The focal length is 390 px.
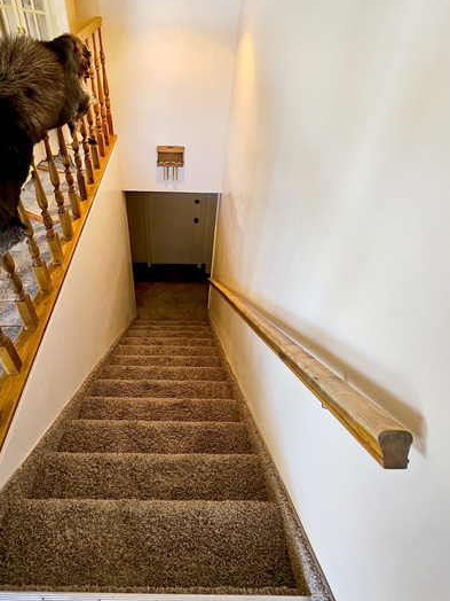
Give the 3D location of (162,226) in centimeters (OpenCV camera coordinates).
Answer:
(-91, -107, 541)

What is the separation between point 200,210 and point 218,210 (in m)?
1.02

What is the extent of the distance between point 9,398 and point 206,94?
2.77m

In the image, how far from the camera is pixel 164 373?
2.80m

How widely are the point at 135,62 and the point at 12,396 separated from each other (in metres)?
2.68

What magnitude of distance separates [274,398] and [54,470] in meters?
0.91

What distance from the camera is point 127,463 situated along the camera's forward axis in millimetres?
1563

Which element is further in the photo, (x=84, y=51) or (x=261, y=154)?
(x=261, y=154)

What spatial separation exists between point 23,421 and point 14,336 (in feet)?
1.13

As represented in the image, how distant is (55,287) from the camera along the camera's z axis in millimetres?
1744

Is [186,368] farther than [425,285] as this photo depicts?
Yes

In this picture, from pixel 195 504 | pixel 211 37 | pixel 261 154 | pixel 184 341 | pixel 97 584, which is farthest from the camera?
pixel 184 341

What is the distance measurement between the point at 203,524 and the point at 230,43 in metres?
3.06

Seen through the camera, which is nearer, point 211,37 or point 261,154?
point 261,154

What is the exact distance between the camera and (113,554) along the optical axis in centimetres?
124

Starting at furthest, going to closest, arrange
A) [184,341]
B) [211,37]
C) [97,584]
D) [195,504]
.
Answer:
[184,341], [211,37], [195,504], [97,584]

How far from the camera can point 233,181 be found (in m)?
3.06

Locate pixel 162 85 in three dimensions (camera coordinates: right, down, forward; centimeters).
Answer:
(-52, -178, 300)

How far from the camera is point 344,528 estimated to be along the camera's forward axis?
1.08 metres

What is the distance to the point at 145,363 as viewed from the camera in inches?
123

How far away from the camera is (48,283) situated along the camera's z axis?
168 cm

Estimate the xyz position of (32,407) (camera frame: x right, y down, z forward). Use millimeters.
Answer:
(-752, 408, 1519)

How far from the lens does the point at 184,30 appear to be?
2.72 metres
